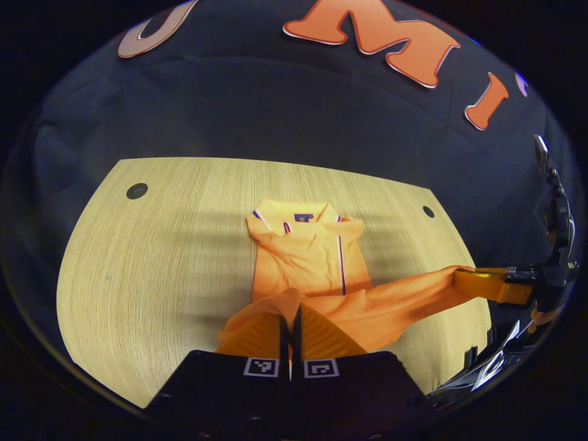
[request] Depth of the pale wooden table seen at (144, 257) from the viewer (centimetres)?
[reply] The depth is 27.1 cm.
[request] Depth of the collar seen at (294, 215) from the viewer (centimetres)?
[reply] The depth is 40.9 cm.
[request] Depth of the orange shirt seen at (307, 257) from the viewer (centimetres)?
[reply] The depth is 33.2 cm.
[request] Depth of the dark-edged placket seen at (340, 263) from the viewer (centimetres)?
[reply] The depth is 34.2 cm.
[request] Depth of pixel (302, 275) from the viewer (centimetres)?
[reply] The depth is 31.3 cm.
[request] Depth of pixel (343, 202) from the viewer (centimetres)?
[reply] The depth is 48.5 cm.
[request] Camera-to-pixel (187, 137) range (centimetres)?
[reply] Somewhere near 40.8 cm.
